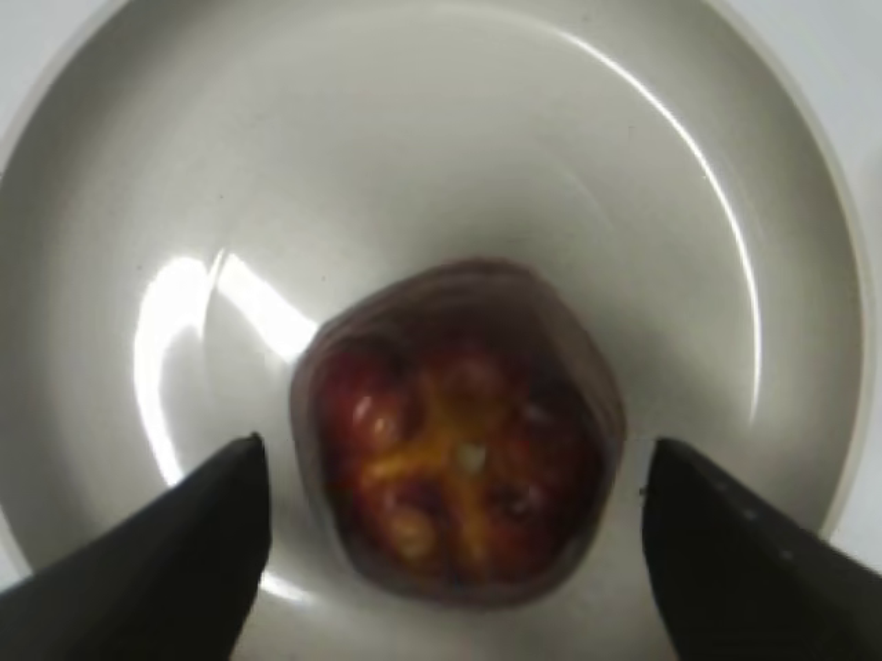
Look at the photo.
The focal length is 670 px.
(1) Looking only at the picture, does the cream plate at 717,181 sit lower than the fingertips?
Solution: No.
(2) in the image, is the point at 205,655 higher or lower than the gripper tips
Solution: In the image, the point at 205,655 appears lower than the gripper tips.
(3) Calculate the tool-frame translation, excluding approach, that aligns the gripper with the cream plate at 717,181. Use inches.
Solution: Move the gripper 2.9 inches right and 1.6 inches up.
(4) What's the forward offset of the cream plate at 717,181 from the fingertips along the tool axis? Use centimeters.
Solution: 8.9 centimeters forward.
